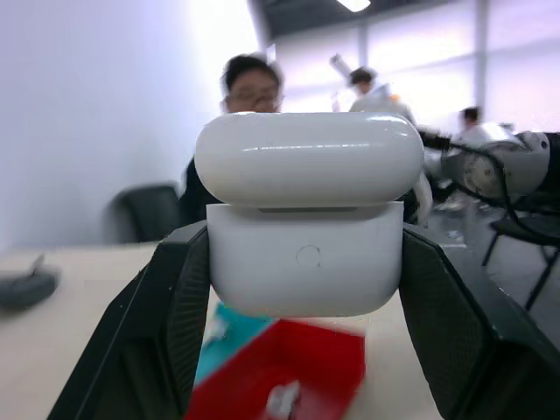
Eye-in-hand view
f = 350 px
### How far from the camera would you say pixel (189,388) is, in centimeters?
I'd estimate 7.1 cm.

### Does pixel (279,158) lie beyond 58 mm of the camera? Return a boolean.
true

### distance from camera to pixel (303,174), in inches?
About 3.0 in.

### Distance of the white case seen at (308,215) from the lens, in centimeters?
Somewhere near 8.6 cm.

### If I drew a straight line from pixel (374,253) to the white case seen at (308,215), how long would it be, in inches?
roughly 0.7 in

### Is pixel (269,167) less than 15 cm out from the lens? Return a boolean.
true

